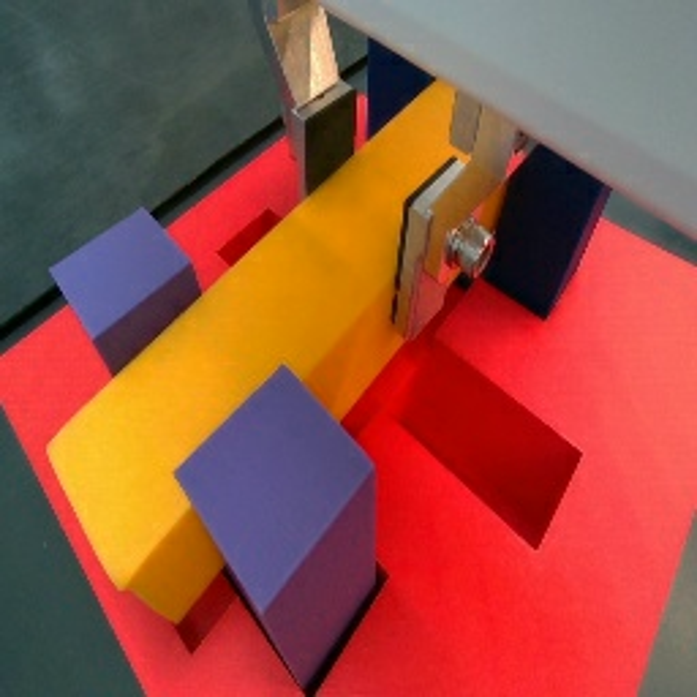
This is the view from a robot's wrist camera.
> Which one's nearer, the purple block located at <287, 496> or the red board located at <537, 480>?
The purple block.
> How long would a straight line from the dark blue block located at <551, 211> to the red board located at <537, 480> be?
3.0 inches.
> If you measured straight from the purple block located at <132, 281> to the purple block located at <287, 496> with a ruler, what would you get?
2.6 inches.
